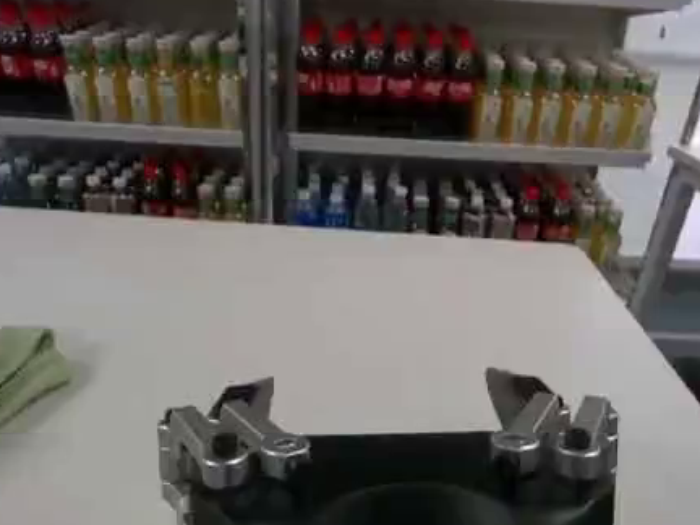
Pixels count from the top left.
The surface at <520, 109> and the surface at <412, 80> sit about 0.3 m from each other.
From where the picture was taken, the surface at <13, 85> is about 1.3 m away.
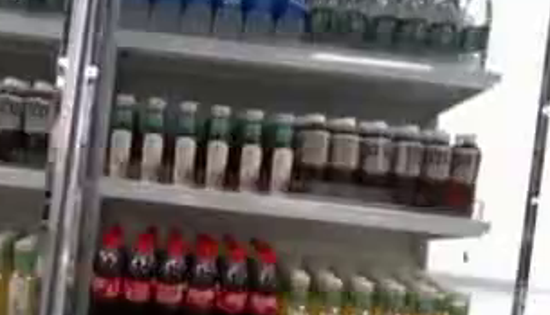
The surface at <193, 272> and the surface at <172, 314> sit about 0.1 m from each other.
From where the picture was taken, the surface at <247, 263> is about 1.4 m away.
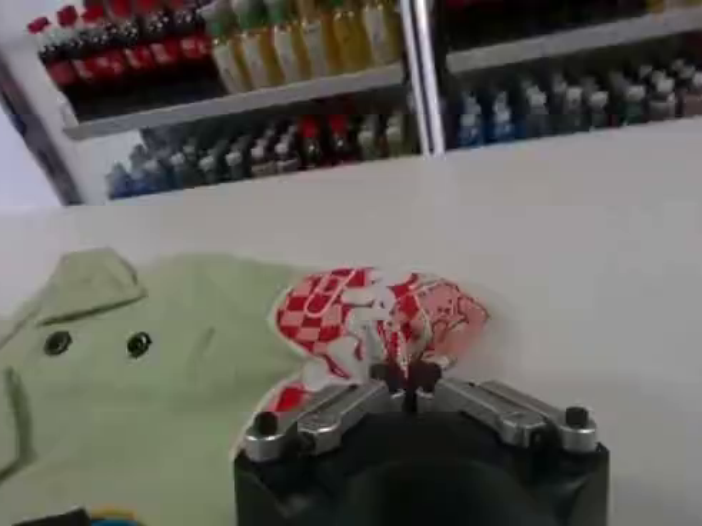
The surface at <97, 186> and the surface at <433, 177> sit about 2.1 m from each other.
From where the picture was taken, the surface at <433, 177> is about 0.4 m away.
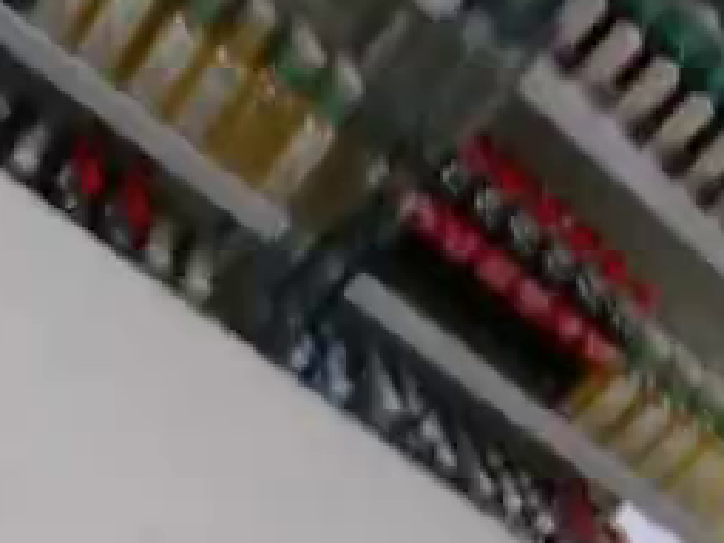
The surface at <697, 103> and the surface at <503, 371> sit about 0.5 m from each other.
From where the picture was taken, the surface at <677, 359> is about 1.5 m away.
